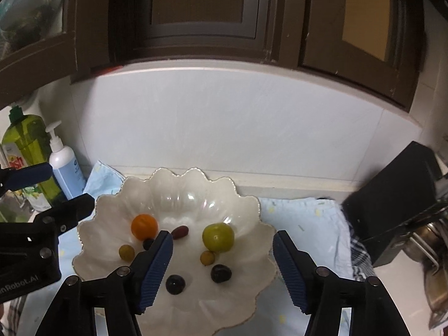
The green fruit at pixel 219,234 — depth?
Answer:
Approximately 10.4 in
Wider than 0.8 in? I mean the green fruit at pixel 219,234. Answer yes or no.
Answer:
Yes
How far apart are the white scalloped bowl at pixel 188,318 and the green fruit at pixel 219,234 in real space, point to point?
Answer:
Approximately 4.9 in
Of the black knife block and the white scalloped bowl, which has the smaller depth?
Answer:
The white scalloped bowl
